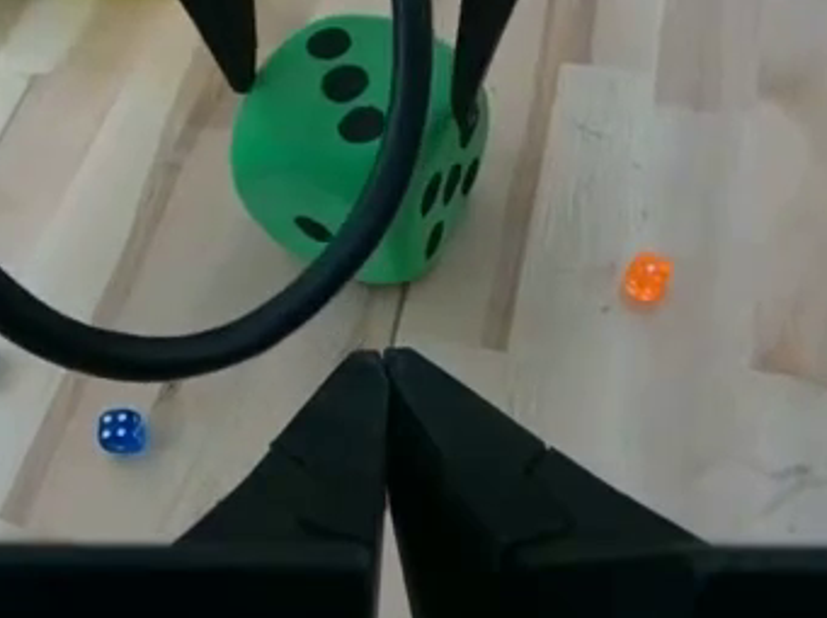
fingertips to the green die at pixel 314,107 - 18.4 cm
